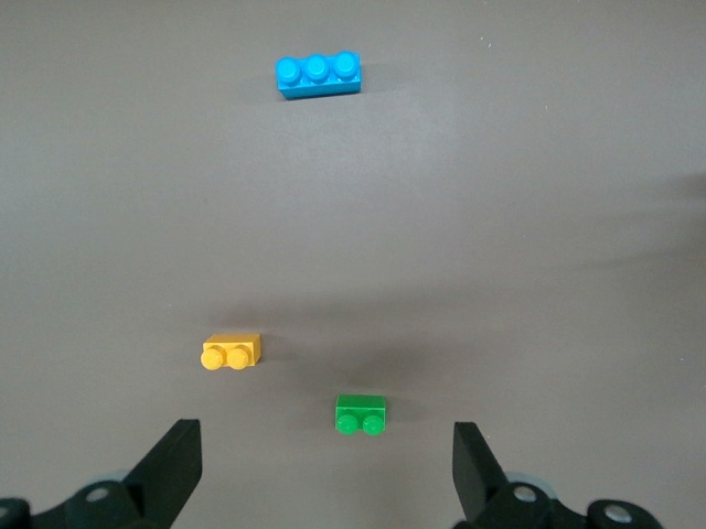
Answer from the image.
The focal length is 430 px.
### I'm trying to figure out if the yellow block @ [233, 349] or the point at [462, 476] is closer to the camera. Which?
point at [462, 476]

### Could you check if the point at [526, 237] is closer to the camera than 1 meter? Yes or no?
Yes.

### Which of the point at [167, 106] and the point at [475, 433] is the camera farther from?
point at [167, 106]

### How far from the camera would you say the point at [555, 377] is? (in m) A rough figure will do.
0.57

### How far is the point at [423, 163] from where the picture was taken? (in m) A rough figure will do.
0.53

### Range to the point at [415, 90]? (in m) A rough figure will do.
0.52

